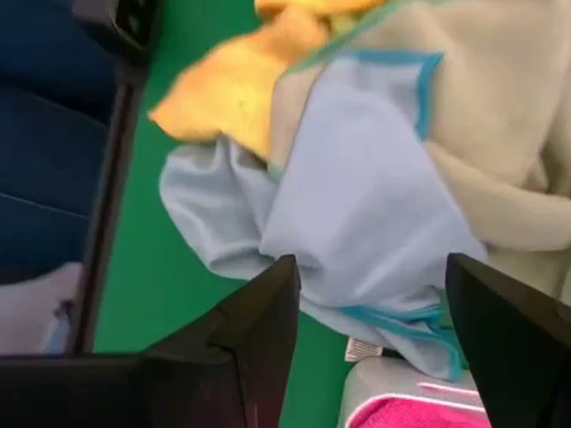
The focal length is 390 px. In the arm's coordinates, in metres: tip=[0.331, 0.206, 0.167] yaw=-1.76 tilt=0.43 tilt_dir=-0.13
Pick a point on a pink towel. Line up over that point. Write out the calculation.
Pink towel: pixel (391, 411)
Where the gripper would land: (360, 263)
Gap right in the image ≈ 0.020 m
Gap up in the image ≈ -0.091 m
Image right, in the arm's axes = (cos(yaw), sin(yaw)) = (cos(-1.76), sin(-1.76)) = (-0.188, -0.982)
Image up, in the arm's axes = (-sin(yaw), cos(yaw)) = (0.982, -0.188)
Move = gap right × image right + gap up × image up = 0.020 × (-0.188, -0.982) + (-0.091) × (0.982, -0.188) = (-0.093, -0.003) m
Goal = tip + move = (0.331, 0.206) + (-0.093, -0.003) = (0.238, 0.203) m
Length of the move = √((-0.093)² + (-0.003)²) = 0.093 m
Lined up before moving (within 0.02 m)? 0.093 ≥ 0.02, so no
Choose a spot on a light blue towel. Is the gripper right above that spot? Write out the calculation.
Light blue towel: pixel (357, 212)
Where the gripper would land: (360, 263)
Gap right in the image ≈ -0.002 m
Gap up in the image ≈ 0.025 m
Image right, in the arm's axes = (cos(yaw), sin(yaw)) = (cos(-1.76), sin(-1.76)) = (-0.188, -0.982)
Image up, in the arm's axes = (-sin(yaw), cos(yaw)) = (0.982, -0.188)
Move = gap right × image right + gap up × image up = -0.002 × (-0.188, -0.982) + 0.025 × (0.982, -0.188) = (0.025, -0.003) m
Goal = tip + move = (0.331, 0.206) + (0.025, -0.003) = (0.356, 0.203) m
Length of the move = √(0.025² + (-0.003)²) = 0.025 m
Lined up (within 0.02 m)? 0.025 ≥ 0.02, so no
